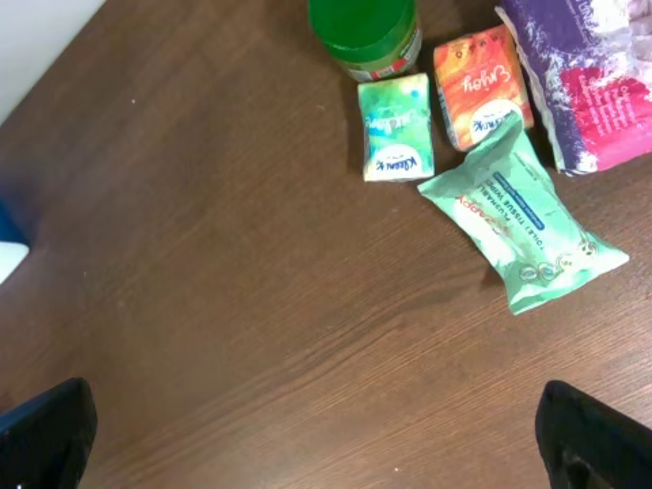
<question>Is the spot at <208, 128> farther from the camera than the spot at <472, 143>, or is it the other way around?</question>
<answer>spot at <208, 128></answer>
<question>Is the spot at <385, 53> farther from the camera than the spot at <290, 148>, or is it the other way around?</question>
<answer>spot at <290, 148></answer>
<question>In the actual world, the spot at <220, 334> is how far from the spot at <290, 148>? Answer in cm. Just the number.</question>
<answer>19</answer>
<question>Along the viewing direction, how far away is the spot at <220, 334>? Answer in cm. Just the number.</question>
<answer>42</answer>
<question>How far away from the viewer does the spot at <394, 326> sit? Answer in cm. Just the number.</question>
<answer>37</answer>
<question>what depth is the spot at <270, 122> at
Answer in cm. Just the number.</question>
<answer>39</answer>
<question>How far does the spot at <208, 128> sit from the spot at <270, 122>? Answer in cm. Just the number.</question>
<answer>6</answer>
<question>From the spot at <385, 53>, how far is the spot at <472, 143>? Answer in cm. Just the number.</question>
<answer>9</answer>
